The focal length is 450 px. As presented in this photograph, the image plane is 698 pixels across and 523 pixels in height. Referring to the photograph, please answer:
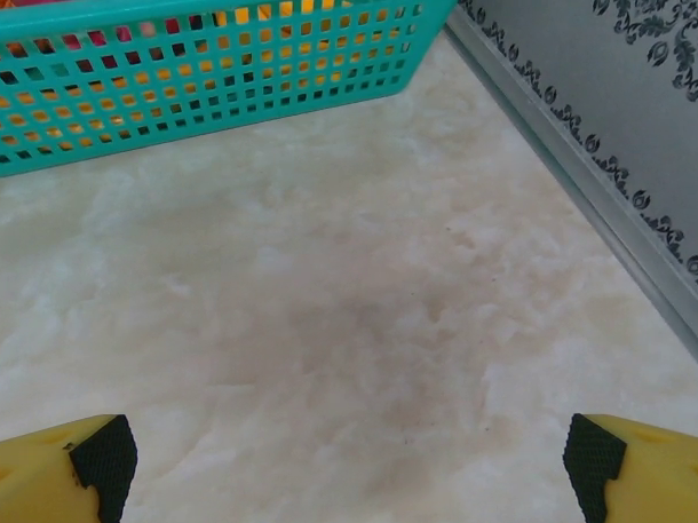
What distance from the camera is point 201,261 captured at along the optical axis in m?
0.240

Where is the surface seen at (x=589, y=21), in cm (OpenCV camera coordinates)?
(17.5, -17.5, 32.6)

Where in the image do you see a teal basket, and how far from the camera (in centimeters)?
(213, 81), 24.9 centimeters

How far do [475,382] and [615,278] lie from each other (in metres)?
0.107

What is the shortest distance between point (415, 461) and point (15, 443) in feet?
0.516

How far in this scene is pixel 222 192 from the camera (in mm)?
265

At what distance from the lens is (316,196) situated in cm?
26.8

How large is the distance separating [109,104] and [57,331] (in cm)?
11.9

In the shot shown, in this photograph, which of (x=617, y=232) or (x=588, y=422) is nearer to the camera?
(x=588, y=422)

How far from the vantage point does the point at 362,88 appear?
297 mm

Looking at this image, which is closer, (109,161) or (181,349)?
(181,349)

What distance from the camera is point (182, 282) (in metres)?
0.234

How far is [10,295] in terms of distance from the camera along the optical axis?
0.735ft

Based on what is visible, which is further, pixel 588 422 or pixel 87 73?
pixel 87 73

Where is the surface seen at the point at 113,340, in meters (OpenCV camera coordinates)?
(-0.113, 0.038, 0.215)

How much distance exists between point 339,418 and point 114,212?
17.0 cm

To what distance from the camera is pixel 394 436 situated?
20.0 centimetres

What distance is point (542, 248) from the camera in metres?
0.257
